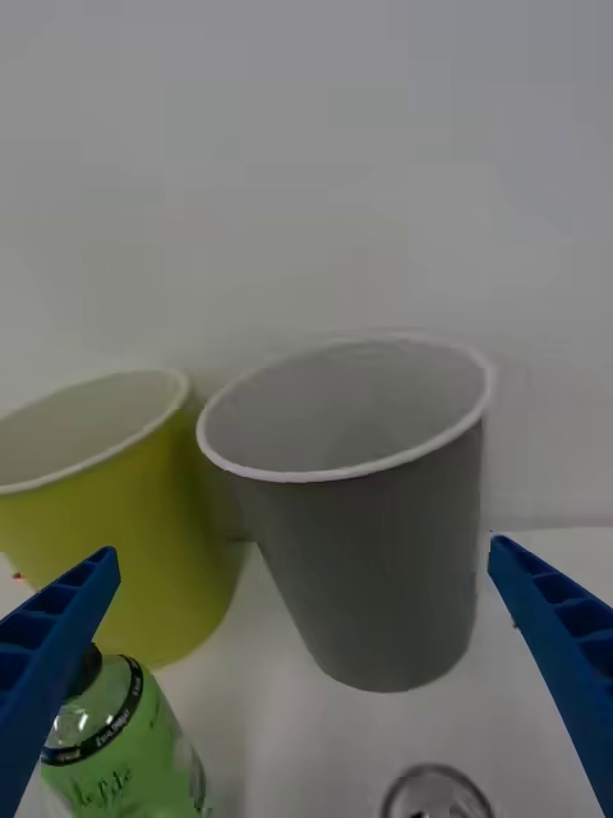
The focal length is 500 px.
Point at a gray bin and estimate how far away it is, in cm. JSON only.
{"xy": [363, 492], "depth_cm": 27.7}
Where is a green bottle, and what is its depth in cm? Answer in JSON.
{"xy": [114, 736], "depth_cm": 23.4}
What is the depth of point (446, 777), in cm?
24.1
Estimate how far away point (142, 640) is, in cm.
43.4
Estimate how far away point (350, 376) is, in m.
0.440
